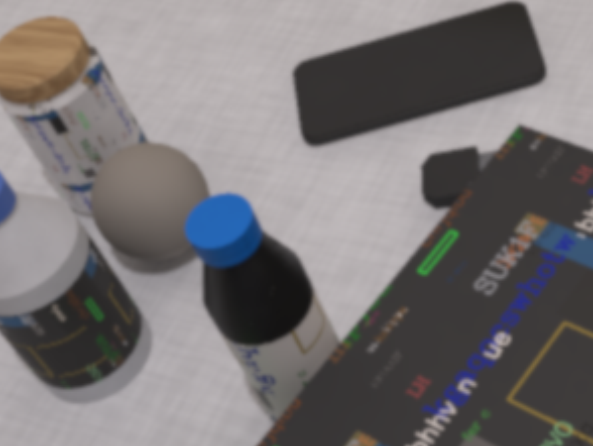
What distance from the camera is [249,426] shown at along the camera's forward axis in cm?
65.0

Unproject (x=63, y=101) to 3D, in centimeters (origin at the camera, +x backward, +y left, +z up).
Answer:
(-71.4, 12.7, 6.6)

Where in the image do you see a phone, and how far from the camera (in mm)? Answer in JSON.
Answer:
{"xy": [418, 73], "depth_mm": 769}

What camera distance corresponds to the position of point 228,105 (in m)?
0.813

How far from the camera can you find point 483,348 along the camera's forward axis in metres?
0.564

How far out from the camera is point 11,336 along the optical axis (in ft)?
2.137

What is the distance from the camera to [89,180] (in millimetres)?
755

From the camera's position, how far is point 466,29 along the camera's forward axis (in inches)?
30.76

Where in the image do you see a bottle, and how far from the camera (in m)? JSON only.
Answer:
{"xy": [47, 287], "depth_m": 0.625}

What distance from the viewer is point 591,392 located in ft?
1.748

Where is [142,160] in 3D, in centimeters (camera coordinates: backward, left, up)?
(-70.4, 8.4, 3.4)

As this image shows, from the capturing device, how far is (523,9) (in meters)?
0.778
